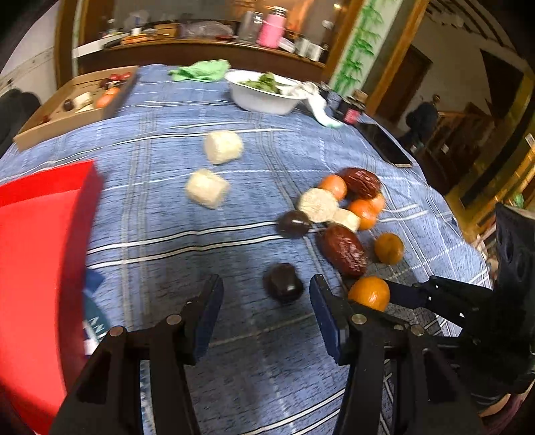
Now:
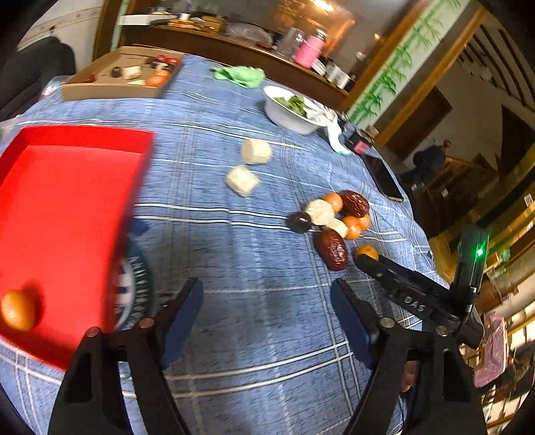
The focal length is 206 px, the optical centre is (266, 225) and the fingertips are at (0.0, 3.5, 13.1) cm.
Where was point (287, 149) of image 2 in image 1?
[263, 134]
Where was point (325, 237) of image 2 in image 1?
[331, 239]
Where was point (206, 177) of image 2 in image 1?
[164, 195]
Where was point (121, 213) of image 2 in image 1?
[62, 266]
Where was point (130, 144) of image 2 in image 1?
[76, 180]
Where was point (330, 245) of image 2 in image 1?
[341, 249]
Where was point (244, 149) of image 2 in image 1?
[207, 147]
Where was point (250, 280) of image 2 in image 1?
[237, 323]
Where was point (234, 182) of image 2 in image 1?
[196, 192]
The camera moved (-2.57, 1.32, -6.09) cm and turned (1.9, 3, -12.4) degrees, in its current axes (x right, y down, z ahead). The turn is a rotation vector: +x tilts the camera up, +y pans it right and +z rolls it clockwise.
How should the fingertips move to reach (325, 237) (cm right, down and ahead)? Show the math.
Same point in image 1: (331, 239)
Lens distortion: small
Without the rotation = (331, 239) rotated by (-1.9, -3, 12.4) degrees = (314, 258)
Shift in y = 258 − 237 = 21 px
Pixels from centre = 258 − 225 = 33 px
Depth = (focal length × move down − pixels from centre × move ahead) ÷ shift = (206 × 1.32 − 33 × (-6.09)) ÷ 21 = (271.92 − (-200.97)) ÷ 21 = 472.89 ÷ 21 = 22.5 cm
Right of the camera ≈ 6.6 cm
Down from the camera ≈ 1.4 cm
From the fingertips = (right, down, depth) − fingertips = (6.6, 1.4, 22.5) − (0.0, 3.5, 13.1) = (6.6, -2.1, 9.4) cm
Between the fingers? no
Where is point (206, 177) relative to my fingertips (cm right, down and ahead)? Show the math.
Same point in image 1: (164, 195)
Lens distortion: too large to triangulate
Depth ≈ 23.0 cm
Right of the camera ≈ -7.0 cm
Down from the camera ≈ -5.6 cm
From the fingertips = (right, down, depth) − fingertips = (-7.0, -5.6, 23.0) − (0.0, 3.5, 13.1) = (-7.0, -9.1, 9.9) cm
Between the fingers? no
